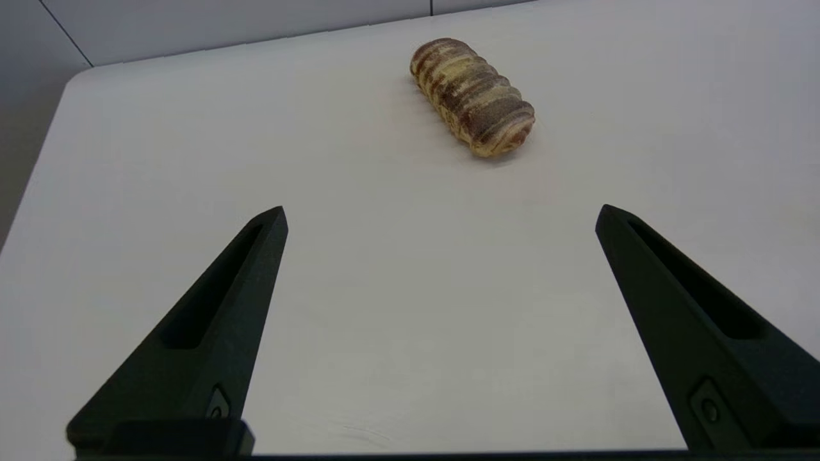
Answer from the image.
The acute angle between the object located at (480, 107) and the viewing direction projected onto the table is 28°.
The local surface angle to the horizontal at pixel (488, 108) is 19°.
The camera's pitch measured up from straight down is 33°.
